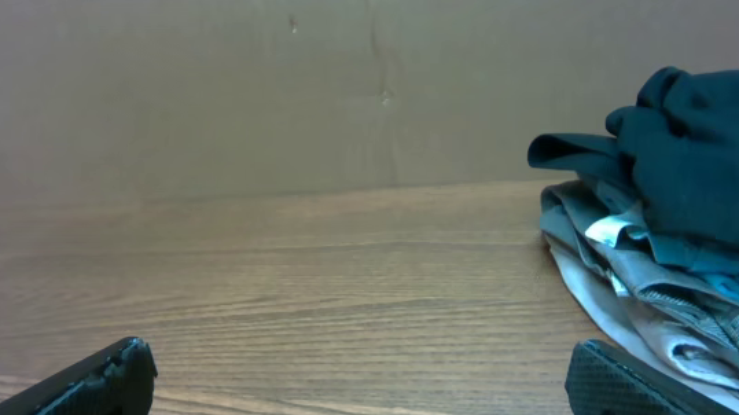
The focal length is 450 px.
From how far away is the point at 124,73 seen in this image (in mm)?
631

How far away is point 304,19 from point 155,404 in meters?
0.451

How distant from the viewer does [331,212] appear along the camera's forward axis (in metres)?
0.610

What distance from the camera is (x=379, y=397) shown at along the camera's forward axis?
1.054 ft

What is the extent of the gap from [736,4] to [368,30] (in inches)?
15.72

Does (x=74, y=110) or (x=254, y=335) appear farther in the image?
(x=74, y=110)

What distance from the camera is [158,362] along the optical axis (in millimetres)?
387

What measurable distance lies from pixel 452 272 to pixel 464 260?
25mm

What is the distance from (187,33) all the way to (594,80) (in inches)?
20.57

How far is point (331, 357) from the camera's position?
0.364 metres

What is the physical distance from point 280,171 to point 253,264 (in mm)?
198

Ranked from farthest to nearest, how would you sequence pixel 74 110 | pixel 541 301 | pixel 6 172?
1. pixel 6 172
2. pixel 74 110
3. pixel 541 301

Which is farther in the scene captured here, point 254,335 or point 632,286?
point 254,335

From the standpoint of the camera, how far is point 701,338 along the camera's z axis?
0.884 feet

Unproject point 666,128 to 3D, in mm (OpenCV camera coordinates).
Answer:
(199, -53, 299)

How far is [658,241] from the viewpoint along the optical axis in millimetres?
269

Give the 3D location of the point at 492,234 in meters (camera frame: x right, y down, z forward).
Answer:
(0.136, 0.030, 0.498)

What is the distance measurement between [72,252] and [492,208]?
580 millimetres

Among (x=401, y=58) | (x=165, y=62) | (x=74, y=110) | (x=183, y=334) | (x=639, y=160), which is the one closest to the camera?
(x=639, y=160)

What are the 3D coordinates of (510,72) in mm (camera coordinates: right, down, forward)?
(173, -166, 546)

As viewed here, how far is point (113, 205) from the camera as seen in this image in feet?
2.494

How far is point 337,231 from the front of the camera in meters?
0.558

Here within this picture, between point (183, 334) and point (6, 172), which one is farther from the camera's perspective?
point (6, 172)
